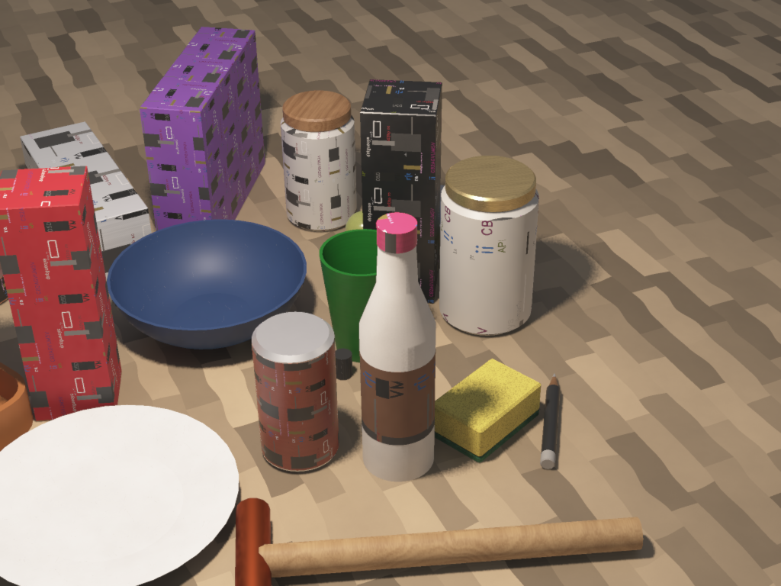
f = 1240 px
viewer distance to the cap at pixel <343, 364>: 44.0in
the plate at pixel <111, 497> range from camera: 39.4in
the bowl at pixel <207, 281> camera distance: 49.1in
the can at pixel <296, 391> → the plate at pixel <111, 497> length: 7.0in
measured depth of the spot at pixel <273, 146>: 59.0in
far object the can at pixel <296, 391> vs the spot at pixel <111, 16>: the spot at pixel <111, 16>
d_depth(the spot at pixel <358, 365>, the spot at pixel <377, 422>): 6.2in
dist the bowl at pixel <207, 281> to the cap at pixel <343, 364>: 8.2in
